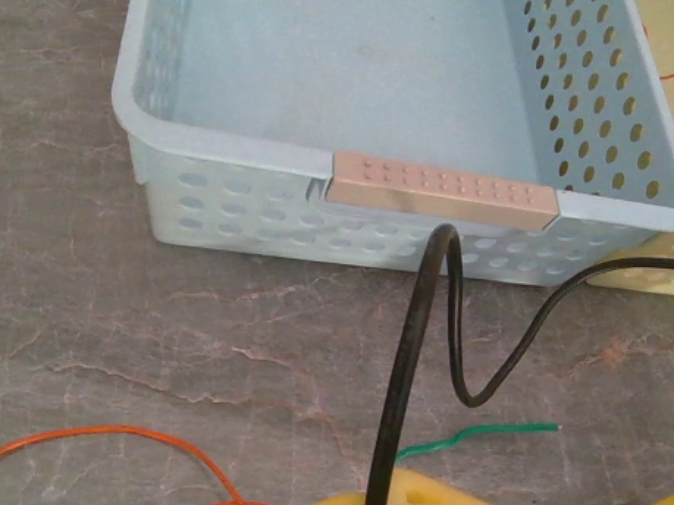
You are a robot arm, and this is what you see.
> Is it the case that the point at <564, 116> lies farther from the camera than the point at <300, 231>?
Yes.
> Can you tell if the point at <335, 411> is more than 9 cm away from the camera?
Yes.
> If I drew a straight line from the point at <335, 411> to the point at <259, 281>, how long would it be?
6.3 cm.
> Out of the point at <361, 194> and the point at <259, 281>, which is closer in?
The point at <361, 194>.
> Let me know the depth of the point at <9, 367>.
20.5 cm.
